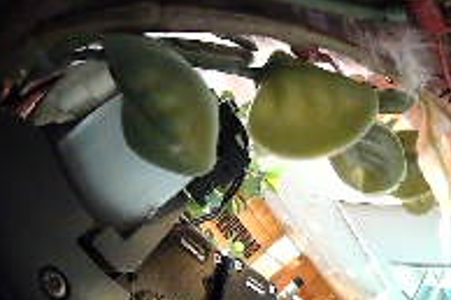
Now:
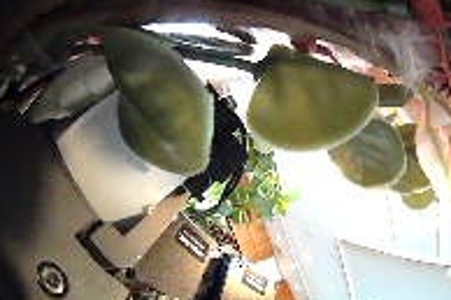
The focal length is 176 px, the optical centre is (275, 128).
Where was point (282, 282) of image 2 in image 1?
[301, 256]
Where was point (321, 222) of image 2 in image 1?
[318, 189]
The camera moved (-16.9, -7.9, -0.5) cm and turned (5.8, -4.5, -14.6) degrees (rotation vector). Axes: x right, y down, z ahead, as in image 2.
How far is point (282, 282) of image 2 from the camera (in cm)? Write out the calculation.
In image 1: (301, 256)
Lens distortion: too large to triangulate
Depth ≈ 566.3 cm
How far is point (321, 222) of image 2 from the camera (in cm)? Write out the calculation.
In image 1: (318, 189)
Lens distortion: too large to triangulate
Depth ≈ 287.5 cm
